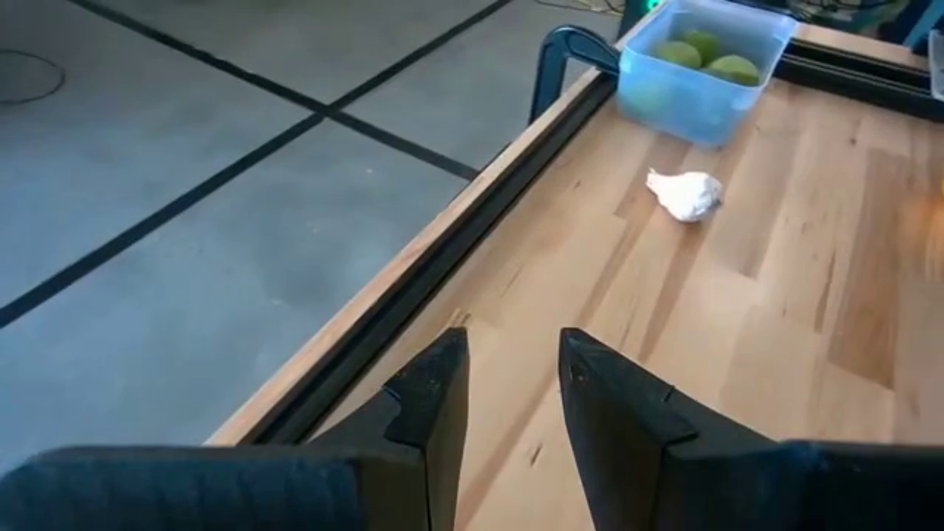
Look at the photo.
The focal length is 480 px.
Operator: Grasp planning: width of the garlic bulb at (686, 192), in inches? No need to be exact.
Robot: 2 in.
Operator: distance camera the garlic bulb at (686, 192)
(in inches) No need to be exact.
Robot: 14 in.
